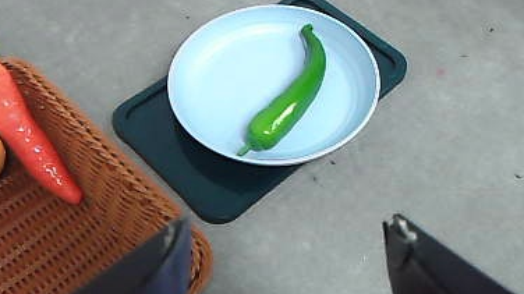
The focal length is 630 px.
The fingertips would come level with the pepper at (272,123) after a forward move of 0.427m.
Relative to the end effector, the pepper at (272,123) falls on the left.
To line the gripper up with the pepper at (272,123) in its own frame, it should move 0.018m to the left and 0.141m down.
